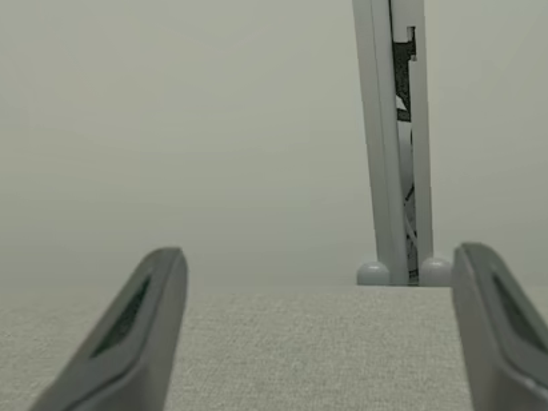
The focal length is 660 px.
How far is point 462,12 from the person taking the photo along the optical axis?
0.635m

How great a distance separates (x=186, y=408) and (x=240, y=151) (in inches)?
16.75

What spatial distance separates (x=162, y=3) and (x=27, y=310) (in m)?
0.357

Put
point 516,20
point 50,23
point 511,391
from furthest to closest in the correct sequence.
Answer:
point 50,23
point 516,20
point 511,391

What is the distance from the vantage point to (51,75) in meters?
0.752

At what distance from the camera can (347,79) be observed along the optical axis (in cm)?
67.9

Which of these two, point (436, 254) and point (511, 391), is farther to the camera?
point (436, 254)

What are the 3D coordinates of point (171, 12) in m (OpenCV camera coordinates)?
(-0.108, -0.204, 0.695)

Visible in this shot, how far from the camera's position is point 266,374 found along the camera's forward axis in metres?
0.364

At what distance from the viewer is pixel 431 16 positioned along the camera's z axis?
64.4 centimetres

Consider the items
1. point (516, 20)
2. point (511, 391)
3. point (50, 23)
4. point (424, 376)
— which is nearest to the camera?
point (511, 391)

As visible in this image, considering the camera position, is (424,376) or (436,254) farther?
(436,254)

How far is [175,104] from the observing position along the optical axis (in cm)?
73.3

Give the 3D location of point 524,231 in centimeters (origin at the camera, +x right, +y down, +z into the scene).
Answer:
(27.4, 2.8, 70.2)

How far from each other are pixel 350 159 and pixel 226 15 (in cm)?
20.0

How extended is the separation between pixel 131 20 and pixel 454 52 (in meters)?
0.341

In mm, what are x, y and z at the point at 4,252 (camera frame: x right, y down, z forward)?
(-347, 60, 862)

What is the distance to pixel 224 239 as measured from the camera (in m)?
0.782

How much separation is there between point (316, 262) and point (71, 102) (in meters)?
0.336

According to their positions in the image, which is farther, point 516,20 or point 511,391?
point 516,20

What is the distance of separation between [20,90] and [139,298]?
740 mm

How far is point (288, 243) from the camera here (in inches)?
30.11

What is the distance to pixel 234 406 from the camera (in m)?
0.341
